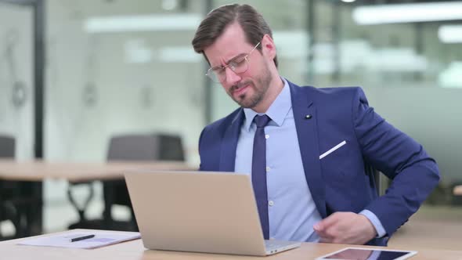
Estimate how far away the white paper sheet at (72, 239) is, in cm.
386.7
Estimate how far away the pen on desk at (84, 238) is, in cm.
388.0
